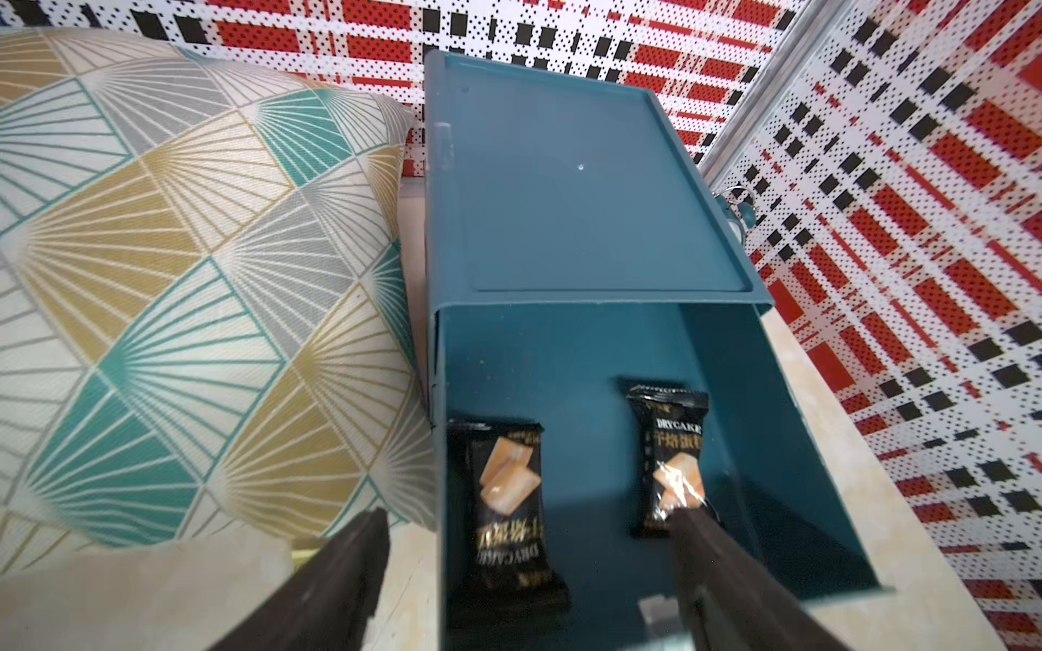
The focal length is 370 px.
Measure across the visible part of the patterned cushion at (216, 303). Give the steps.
Real size ≈ 32.2 cm
Edges: (216, 60), (216, 531)
Size in the image = 531 - 60 = 471 px
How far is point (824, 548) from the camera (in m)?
0.175
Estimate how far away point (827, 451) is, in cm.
44.4
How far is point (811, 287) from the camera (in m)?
0.566
